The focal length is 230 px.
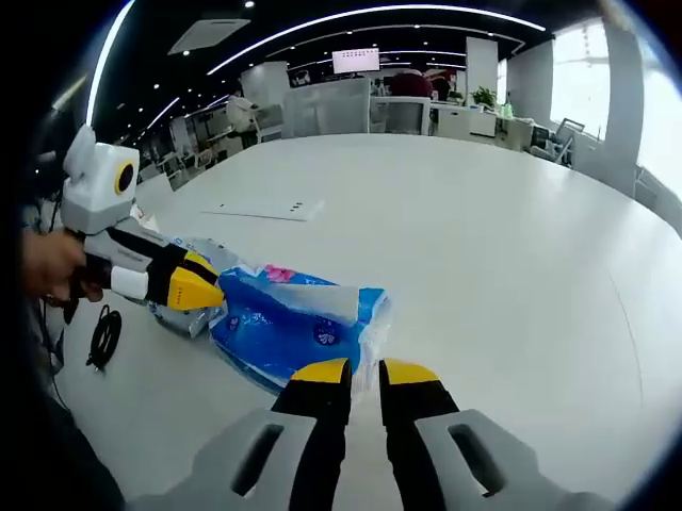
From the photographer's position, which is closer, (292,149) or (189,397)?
(189,397)

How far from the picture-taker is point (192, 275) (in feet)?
0.49

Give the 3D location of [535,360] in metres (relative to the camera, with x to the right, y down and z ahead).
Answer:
(0.153, 0.087, 0.136)

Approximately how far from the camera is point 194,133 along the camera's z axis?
341.4 cm

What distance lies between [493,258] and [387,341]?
0.526 ft

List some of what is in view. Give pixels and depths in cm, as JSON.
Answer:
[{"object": "tissue pack", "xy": [293, 319], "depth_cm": 15.2}]

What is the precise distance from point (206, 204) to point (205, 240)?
0.809 feet

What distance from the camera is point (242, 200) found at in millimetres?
420

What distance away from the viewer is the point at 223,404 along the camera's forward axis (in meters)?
0.13

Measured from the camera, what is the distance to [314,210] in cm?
34.2

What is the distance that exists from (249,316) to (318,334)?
0.206 ft

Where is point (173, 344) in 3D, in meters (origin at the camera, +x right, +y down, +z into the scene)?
(-0.207, 0.094, 0.176)

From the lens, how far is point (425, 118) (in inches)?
38.01

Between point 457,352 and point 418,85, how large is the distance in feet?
8.24

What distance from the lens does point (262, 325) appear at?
0.531 feet

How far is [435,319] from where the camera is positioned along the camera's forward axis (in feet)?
0.60

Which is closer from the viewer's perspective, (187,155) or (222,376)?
(222,376)

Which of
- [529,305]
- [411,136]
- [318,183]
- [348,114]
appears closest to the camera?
[529,305]
